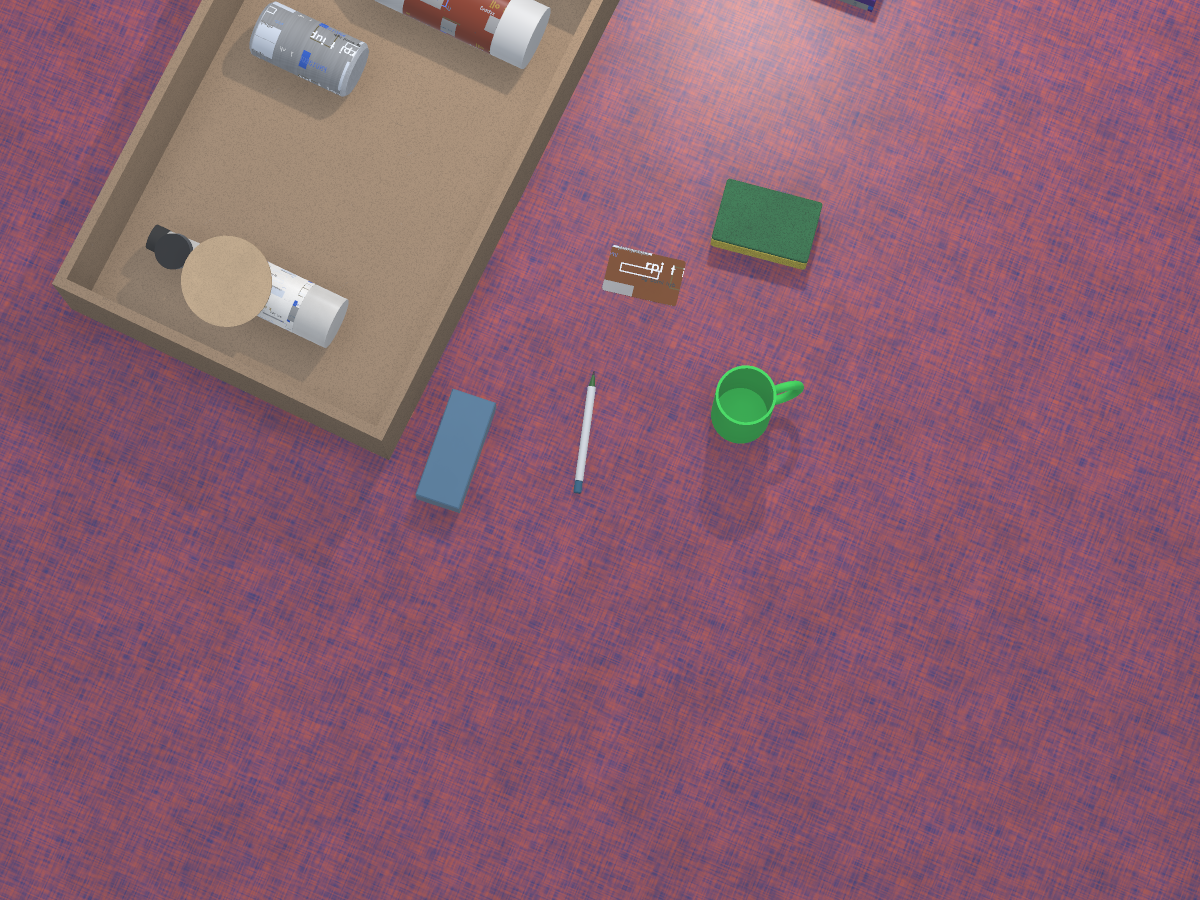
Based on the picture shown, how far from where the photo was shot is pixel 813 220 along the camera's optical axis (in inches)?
126.16

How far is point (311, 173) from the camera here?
3.245m

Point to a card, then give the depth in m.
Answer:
(644, 275), 3.228 m

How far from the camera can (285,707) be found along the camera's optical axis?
313.9cm

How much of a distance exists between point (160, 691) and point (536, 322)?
586mm

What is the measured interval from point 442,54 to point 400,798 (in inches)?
33.42

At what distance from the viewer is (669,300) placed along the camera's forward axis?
3.223 meters

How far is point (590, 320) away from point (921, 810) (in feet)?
2.160

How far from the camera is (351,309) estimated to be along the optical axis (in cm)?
321.7

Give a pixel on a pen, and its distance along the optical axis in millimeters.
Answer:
(585, 436), 3187 millimeters

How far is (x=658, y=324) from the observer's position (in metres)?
3.219

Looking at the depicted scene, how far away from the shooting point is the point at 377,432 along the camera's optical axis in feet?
10.082

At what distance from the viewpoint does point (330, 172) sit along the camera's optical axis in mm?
3245

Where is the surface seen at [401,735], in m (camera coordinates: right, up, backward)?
(-0.218, -0.314, -3.135)

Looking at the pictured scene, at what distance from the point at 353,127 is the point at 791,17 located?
519 mm

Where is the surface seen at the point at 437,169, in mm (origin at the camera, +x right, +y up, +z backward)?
(-185, 319, -3246)
